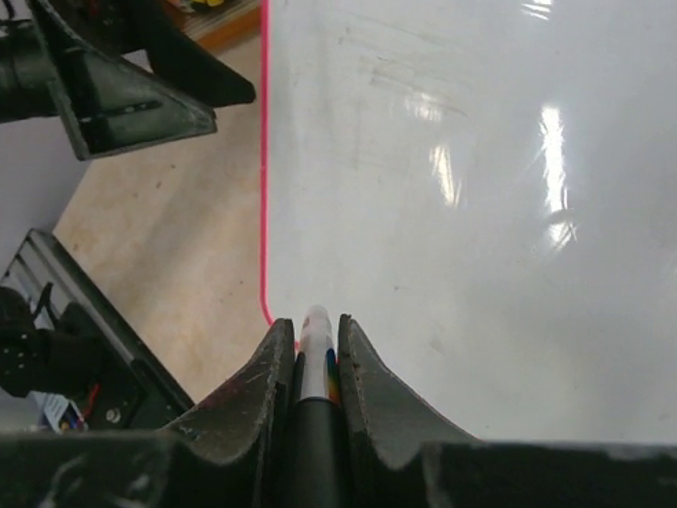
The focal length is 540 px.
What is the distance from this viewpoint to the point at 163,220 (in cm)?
59.8

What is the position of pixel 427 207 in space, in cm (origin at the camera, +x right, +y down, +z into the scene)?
(4.6, -2.4, 28.1)

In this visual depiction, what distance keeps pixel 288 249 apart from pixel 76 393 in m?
0.323

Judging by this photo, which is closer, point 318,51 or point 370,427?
point 370,427

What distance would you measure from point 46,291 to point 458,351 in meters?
0.587

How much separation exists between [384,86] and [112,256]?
46.8 centimetres

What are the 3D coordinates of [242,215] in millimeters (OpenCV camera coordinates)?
(-93, -37, 523)

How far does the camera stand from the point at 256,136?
55.0 centimetres

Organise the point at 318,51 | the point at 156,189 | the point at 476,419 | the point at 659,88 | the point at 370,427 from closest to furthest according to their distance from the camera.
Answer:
the point at 370,427, the point at 659,88, the point at 476,419, the point at 318,51, the point at 156,189

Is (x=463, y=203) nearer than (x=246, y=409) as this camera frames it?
No

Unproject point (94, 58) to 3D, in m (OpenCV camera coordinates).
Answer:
(-0.141, -0.113, 0.309)

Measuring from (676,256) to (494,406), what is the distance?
120mm

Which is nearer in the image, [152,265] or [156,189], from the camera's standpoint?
[152,265]

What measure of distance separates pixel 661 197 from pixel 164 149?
56.4 cm

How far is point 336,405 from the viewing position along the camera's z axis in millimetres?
98

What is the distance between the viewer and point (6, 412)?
65.6 cm

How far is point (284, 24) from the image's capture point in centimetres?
32.9

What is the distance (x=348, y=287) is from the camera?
342mm

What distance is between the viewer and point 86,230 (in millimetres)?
691

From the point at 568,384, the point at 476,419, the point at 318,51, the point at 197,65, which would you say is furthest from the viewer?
the point at 197,65

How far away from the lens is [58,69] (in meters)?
0.305

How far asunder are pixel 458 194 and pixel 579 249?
0.063 meters

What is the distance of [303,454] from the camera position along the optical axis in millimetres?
81
